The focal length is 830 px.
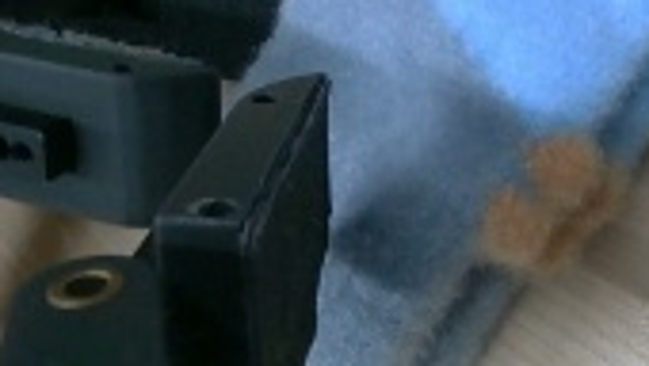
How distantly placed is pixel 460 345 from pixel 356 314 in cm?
1.6

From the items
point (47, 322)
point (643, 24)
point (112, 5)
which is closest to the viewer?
point (47, 322)

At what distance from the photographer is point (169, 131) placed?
10.0cm

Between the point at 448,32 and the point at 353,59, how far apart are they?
1.9 centimetres

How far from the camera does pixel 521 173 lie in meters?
0.106

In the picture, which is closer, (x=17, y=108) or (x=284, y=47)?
(x=17, y=108)

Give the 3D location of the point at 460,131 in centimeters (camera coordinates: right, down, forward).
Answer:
(1.9, -0.7, 11.7)

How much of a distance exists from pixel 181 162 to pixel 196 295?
34mm

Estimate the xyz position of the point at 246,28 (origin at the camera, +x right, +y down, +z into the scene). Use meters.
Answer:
(-0.015, -0.030, 0.163)

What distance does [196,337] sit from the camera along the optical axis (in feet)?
0.238

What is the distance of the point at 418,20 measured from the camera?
125mm

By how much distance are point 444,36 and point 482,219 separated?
29 mm

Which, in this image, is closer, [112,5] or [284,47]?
[284,47]

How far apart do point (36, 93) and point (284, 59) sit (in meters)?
0.048

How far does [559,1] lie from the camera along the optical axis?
0.365 ft

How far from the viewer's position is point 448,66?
12.0 cm

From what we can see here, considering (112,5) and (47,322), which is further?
(112,5)

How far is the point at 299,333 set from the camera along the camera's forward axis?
88 millimetres

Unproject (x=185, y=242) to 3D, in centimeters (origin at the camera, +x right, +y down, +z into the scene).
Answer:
(-1.1, 0.4, 6.9)

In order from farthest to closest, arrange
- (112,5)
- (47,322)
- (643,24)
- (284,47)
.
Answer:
(112,5) → (284,47) → (643,24) → (47,322)

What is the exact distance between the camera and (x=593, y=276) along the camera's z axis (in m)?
0.118

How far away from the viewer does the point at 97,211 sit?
106 mm

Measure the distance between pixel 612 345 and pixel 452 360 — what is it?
0.023m
